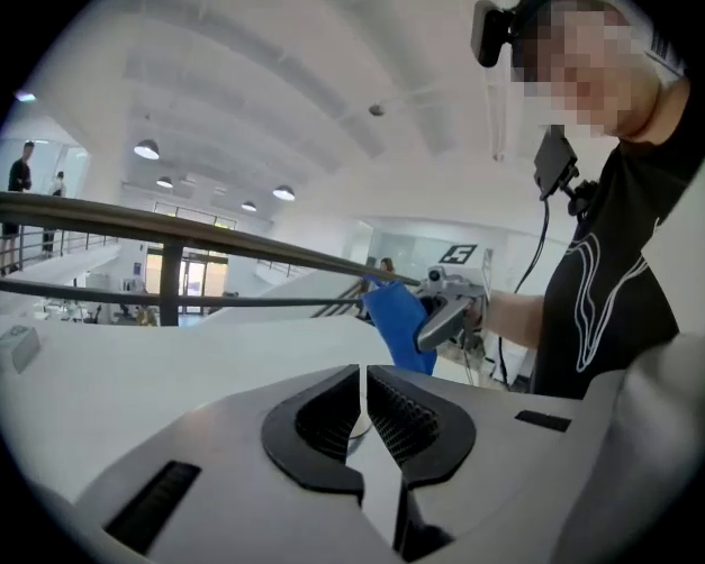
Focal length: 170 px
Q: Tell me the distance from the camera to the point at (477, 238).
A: 3.13 m.
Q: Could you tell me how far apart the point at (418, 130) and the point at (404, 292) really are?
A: 3.42 m.
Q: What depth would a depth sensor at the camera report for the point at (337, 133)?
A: 2.81 m.
